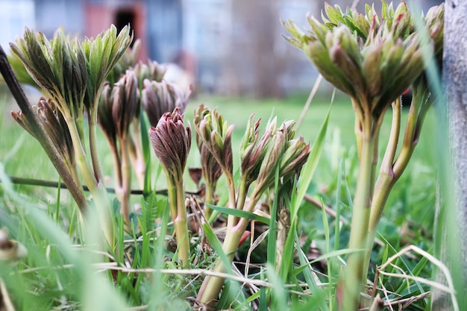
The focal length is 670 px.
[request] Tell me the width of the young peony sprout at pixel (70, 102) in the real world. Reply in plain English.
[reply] About 54 mm across.
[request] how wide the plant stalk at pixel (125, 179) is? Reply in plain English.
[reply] 8 mm
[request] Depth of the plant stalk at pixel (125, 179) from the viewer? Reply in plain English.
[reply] 563 mm, roughly.
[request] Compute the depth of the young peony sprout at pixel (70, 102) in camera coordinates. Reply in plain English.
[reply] Somewhere near 432 mm.
